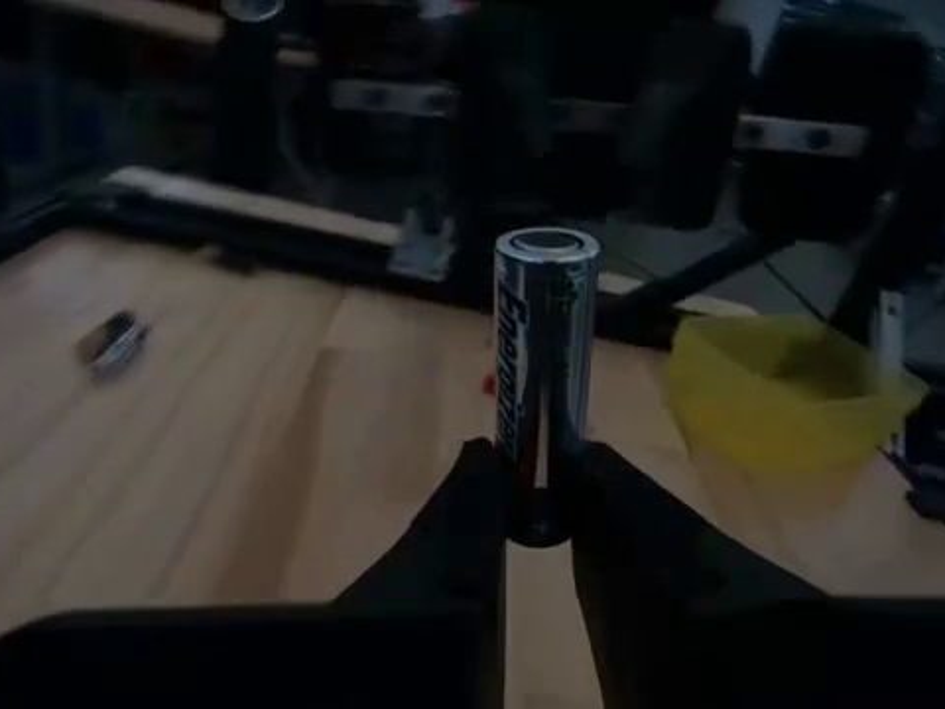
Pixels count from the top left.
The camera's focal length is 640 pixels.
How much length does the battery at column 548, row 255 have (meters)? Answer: Approximately 0.050 m.
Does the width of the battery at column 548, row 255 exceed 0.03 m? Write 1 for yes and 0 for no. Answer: 0
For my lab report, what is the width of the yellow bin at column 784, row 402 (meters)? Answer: About 0.205 m across.
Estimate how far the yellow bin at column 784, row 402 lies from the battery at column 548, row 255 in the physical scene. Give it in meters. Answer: Just about 0.420 m.
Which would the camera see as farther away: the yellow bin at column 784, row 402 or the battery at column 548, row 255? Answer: Looks like the yellow bin.
